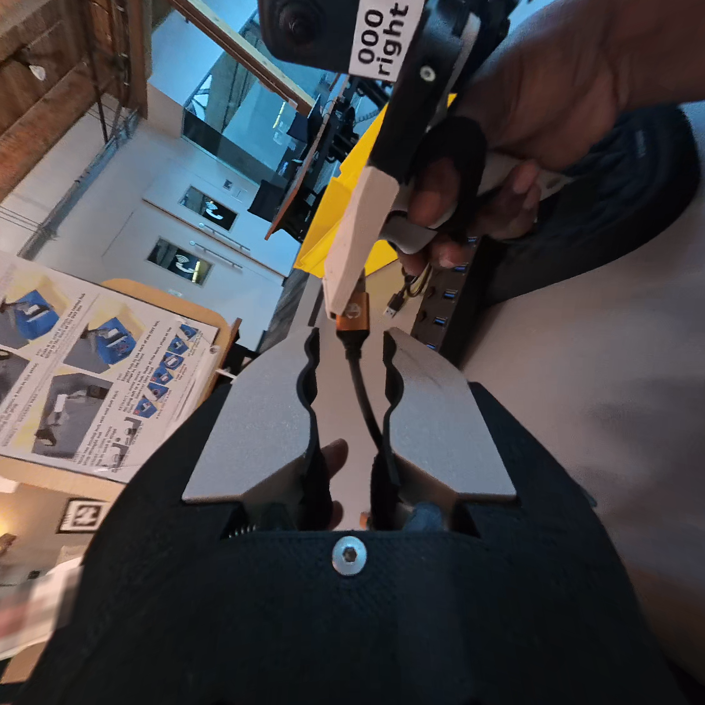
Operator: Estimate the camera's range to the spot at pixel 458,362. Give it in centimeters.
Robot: roughly 25.1 cm
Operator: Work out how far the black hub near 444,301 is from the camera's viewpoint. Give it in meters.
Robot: roughly 0.241 m
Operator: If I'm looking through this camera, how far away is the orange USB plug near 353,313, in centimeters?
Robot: roughly 12.8 cm
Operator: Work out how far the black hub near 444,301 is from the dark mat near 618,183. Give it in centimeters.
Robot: roughly 12.1 cm
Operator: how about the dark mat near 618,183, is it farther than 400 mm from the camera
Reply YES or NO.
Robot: NO
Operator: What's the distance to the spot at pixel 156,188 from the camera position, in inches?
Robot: roughly 178.9 in
